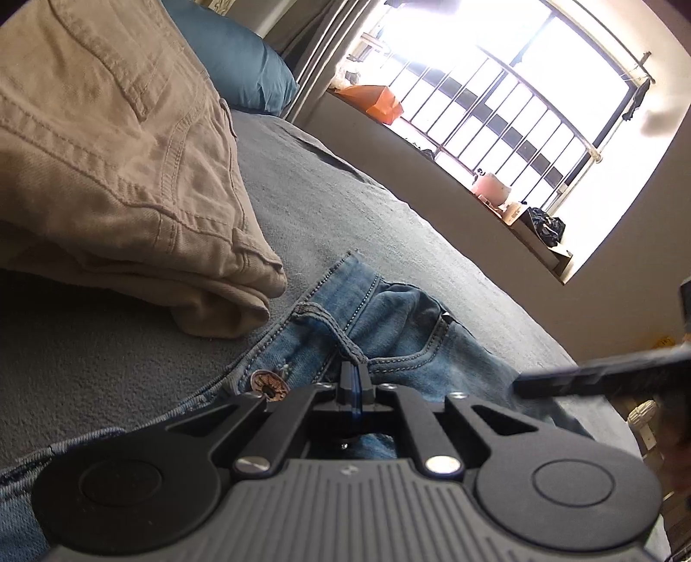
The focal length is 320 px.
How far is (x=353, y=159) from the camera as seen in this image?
1.330 metres

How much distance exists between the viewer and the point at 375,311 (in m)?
0.204

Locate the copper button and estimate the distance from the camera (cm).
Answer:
[268, 382], 13.0 cm

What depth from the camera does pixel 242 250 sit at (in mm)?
149

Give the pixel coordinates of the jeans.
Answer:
(388,320)

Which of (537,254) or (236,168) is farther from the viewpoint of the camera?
(537,254)

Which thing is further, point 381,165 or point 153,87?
point 381,165

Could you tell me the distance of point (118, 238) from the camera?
0.088 meters

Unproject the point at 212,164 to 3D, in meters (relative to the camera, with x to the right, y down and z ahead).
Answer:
(-0.078, -0.076, 0.164)

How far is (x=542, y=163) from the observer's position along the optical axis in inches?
66.22

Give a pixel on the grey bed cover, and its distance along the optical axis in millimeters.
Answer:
(337,212), 372 millimeters

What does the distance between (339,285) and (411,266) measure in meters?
0.192

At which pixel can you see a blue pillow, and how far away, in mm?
[245, 73], 440 mm

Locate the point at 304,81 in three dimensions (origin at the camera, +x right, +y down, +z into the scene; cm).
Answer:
(-16.6, -83.0, 104.1)

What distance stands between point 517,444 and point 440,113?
6.975 ft

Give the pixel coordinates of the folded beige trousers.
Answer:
(116, 164)

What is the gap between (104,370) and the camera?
8.9cm

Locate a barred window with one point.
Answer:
(496,87)

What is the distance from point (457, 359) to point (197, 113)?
0.248 m

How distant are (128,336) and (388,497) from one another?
0.369ft

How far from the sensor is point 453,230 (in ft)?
4.408

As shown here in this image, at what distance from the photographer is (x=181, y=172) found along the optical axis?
13.2 centimetres

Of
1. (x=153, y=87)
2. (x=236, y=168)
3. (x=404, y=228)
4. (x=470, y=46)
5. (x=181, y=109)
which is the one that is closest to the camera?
(x=153, y=87)
